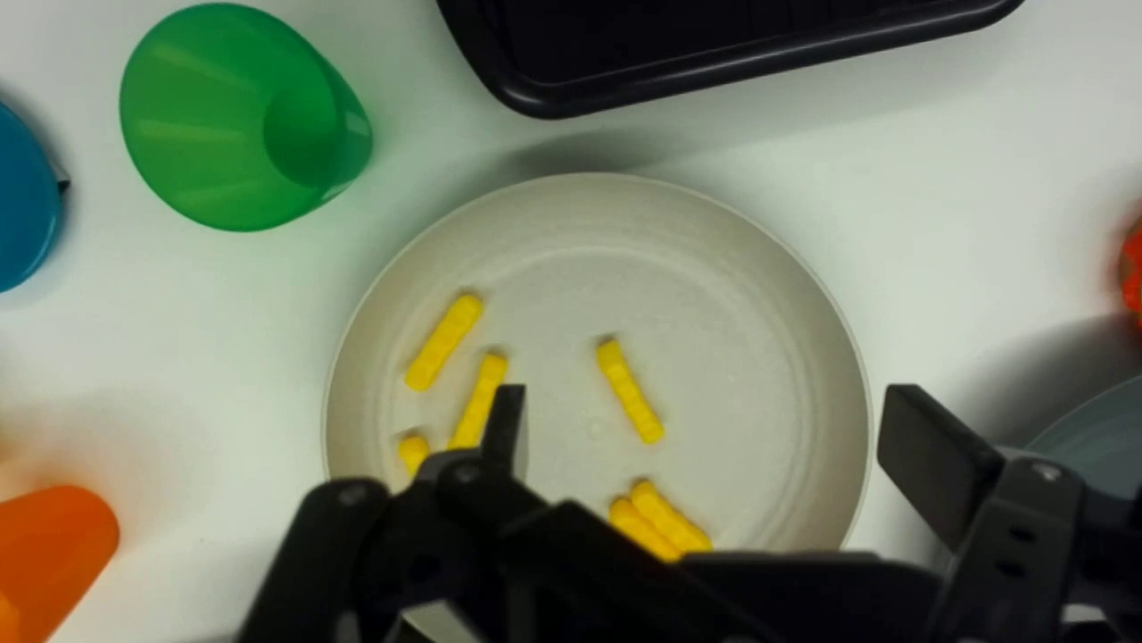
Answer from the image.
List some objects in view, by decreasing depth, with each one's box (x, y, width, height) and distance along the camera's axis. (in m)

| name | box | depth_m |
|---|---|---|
| yellow stick | [631, 480, 81, 72] | 0.327 |
| yellow stick | [398, 433, 33, 44] | 0.319 |
| beige round plate | [325, 174, 546, 377] | 0.318 |
| gray bowl | [1026, 377, 116, 122] | 0.311 |
| yellow stick | [597, 339, 68, 105] | 0.309 |
| blue round lid | [0, 104, 62, 188] | 0.304 |
| yellow stick | [404, 294, 79, 97] | 0.304 |
| orange plastic cup | [0, 487, 119, 156] | 0.302 |
| black plastic tray | [437, 0, 585, 119] | 0.292 |
| green plastic cup | [120, 4, 252, 227] | 0.281 |

